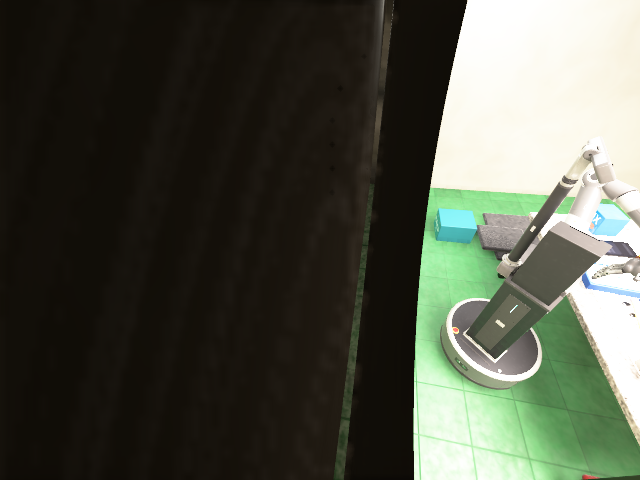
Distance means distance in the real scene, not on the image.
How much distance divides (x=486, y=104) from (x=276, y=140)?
335.4 centimetres

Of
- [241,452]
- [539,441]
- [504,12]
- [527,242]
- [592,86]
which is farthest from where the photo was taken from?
[592,86]

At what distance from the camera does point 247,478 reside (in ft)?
0.53

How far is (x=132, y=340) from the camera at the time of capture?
0.07 meters

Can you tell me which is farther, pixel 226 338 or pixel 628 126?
pixel 628 126

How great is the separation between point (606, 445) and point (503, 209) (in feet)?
7.35

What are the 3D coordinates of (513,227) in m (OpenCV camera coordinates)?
(2.070, -0.134, 2.894)

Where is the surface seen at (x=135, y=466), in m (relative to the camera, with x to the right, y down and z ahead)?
(-0.051, 0.062, 0.074)

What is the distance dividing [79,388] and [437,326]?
2490 mm

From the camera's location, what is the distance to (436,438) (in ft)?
5.64

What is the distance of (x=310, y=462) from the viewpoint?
1.486 feet

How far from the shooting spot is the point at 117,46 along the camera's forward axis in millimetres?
57

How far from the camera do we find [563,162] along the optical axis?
2982 millimetres

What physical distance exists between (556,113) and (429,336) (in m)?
2.54

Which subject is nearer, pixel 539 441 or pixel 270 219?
pixel 270 219

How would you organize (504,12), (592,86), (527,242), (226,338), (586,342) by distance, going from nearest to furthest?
(226,338) → (527,242) → (586,342) → (504,12) → (592,86)

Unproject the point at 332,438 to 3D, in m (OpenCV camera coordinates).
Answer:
(0.048, 0.769, 1.048)

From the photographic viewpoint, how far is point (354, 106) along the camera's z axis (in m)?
0.56

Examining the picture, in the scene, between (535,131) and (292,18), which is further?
(535,131)

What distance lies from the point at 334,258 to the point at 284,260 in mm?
304

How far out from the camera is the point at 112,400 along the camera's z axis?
0.07 m

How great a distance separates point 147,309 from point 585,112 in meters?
3.85

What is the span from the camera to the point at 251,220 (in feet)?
0.43
